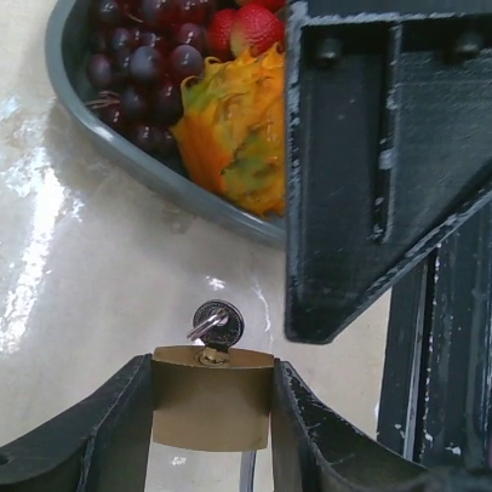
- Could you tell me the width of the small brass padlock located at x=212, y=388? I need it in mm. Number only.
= 28
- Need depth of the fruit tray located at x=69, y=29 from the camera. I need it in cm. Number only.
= 26.8
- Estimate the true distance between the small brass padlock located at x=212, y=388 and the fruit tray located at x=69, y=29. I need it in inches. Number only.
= 9.4
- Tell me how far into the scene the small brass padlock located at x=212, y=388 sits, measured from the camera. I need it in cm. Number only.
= 13.6
